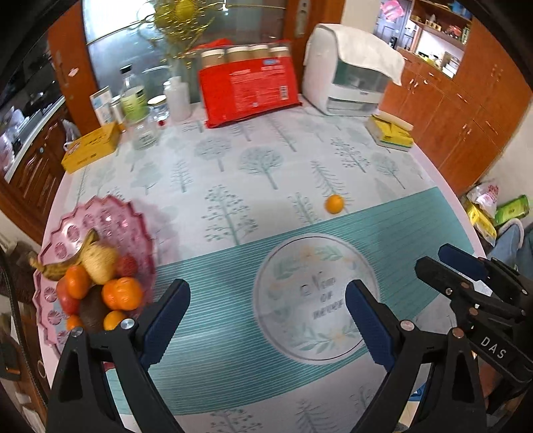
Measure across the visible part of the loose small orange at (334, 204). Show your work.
Actual size: about 3.7 cm
Edges: (327, 212), (342, 197)
Size in pixels = sqrt((342 - 327)^2 + (212 - 197)^2) = 21 px
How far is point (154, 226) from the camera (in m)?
0.315
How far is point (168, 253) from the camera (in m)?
0.295
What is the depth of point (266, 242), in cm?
31.9
